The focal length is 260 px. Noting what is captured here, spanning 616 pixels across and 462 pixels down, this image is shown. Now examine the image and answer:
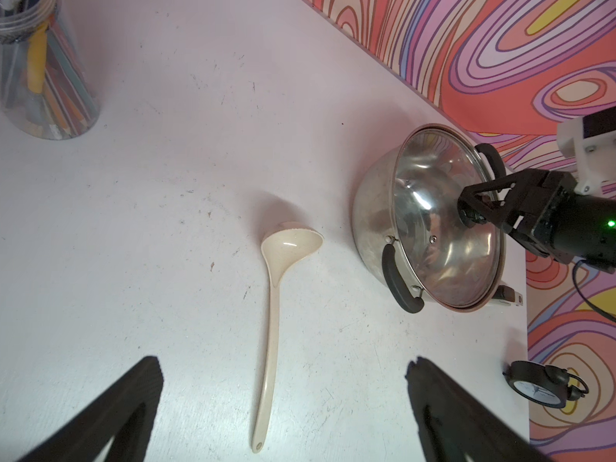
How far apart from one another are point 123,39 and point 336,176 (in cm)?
34.4

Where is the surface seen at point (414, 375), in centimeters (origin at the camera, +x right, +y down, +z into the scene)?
(3.7, 4.8, 9.7)

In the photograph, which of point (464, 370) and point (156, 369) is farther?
point (464, 370)

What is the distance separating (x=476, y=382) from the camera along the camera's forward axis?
557mm

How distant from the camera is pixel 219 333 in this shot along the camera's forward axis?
31.4 cm

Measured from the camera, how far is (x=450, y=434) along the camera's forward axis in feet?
0.256

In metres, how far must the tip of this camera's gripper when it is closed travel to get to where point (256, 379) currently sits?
0.275

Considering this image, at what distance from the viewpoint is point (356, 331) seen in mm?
422

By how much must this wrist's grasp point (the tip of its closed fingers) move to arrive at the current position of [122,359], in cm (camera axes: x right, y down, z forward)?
(-18.9, 7.9, 16.4)

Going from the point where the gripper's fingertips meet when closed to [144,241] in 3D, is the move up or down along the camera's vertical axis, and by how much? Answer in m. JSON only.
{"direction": "up", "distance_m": 0.037}

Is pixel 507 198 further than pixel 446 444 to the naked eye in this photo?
Yes

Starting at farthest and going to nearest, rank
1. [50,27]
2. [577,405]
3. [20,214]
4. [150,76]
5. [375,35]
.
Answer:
1. [577,405]
2. [375,35]
3. [150,76]
4. [20,214]
5. [50,27]

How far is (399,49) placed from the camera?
55.8 cm

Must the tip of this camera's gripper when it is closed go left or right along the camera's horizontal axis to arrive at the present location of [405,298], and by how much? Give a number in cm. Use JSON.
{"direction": "right", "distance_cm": 12.0}

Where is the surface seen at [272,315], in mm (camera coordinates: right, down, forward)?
(-50, 106, 348)

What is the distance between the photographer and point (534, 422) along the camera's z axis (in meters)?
0.679

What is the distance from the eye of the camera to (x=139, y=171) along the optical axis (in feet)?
0.955

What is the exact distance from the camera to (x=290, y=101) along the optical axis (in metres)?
0.419

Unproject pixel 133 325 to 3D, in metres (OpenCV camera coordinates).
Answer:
(-0.192, 0.098, 0.269)

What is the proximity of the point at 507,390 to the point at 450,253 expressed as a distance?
13.88 inches

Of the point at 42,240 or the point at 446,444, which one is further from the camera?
the point at 42,240

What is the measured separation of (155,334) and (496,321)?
0.692 meters

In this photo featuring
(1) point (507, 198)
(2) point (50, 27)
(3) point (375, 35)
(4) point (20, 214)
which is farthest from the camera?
(3) point (375, 35)

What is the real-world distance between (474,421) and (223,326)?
0.298 m

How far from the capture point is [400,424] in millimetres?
441

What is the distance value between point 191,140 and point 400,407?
0.506 m

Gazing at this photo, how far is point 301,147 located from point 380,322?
0.302 m
